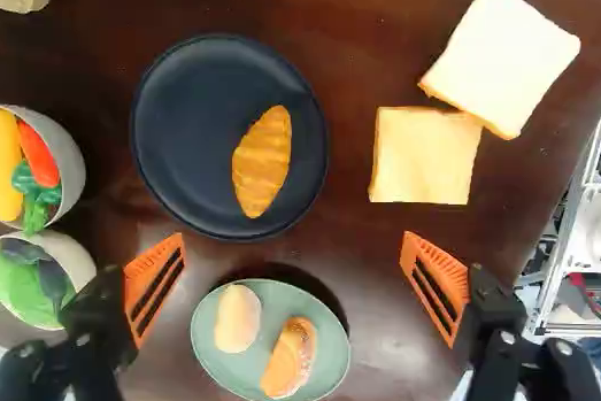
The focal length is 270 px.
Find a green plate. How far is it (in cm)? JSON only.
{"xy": [318, 379], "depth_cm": 44.8}
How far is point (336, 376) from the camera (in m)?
0.439
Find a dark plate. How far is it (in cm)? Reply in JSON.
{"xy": [186, 145], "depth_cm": 36.1}
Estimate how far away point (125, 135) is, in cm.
37.5
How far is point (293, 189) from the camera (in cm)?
35.8
